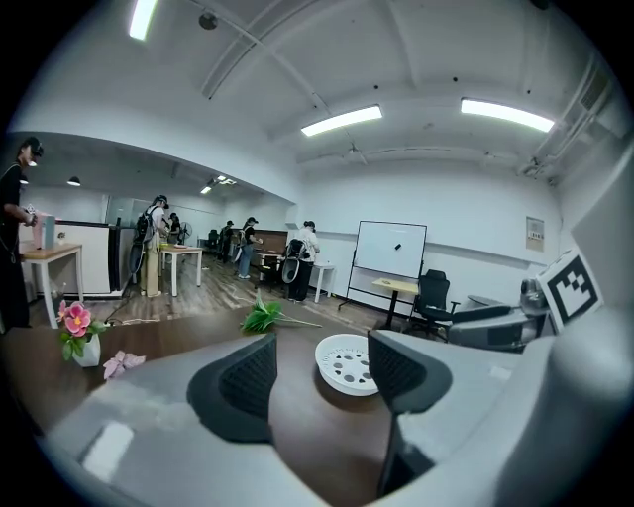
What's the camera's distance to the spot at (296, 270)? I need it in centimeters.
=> Around 259.3 cm.
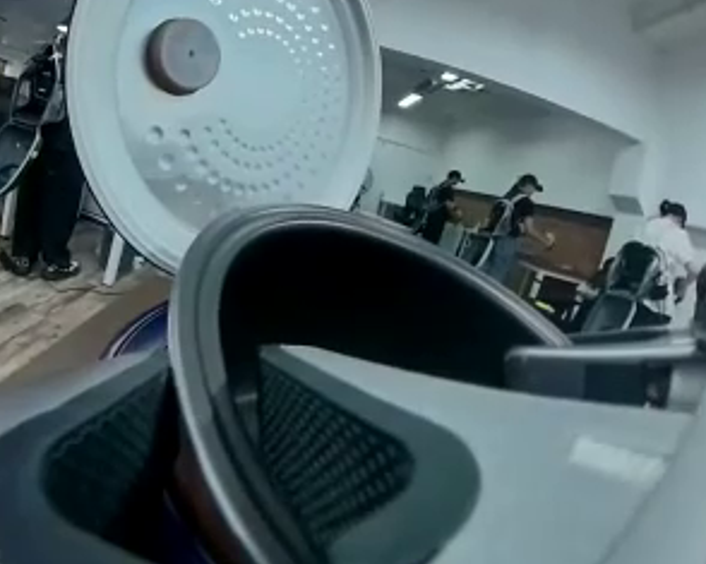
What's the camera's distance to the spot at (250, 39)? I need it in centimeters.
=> Around 18.6 cm.
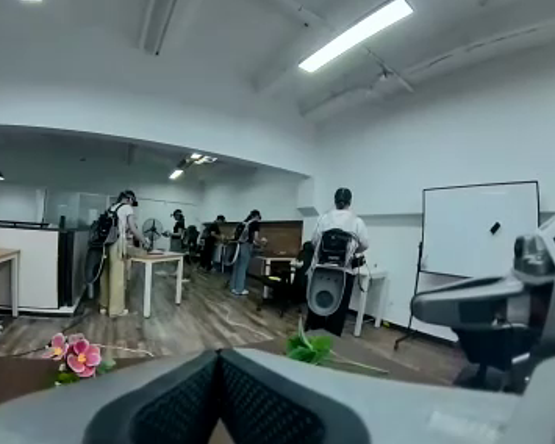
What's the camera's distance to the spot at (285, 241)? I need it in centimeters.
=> Around 451.8 cm.
